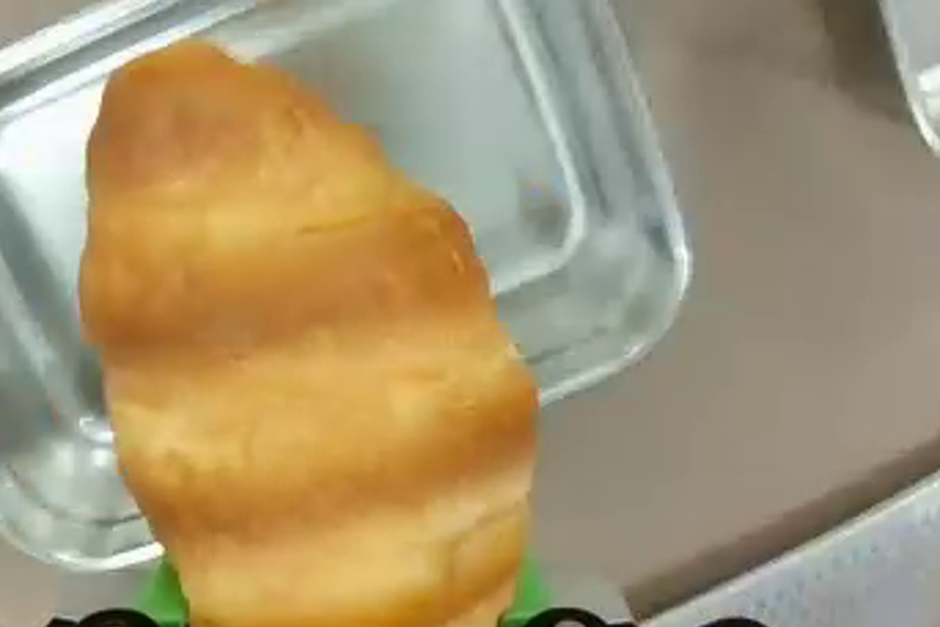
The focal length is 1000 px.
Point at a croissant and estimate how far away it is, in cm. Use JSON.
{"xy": [322, 397], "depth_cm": 10.1}
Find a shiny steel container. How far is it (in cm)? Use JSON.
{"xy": [438, 4], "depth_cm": 26.1}
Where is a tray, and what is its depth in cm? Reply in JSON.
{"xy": [878, 603], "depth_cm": 33.7}
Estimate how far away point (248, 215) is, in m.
0.103
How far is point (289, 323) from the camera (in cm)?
10.2
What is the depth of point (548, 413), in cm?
30.3
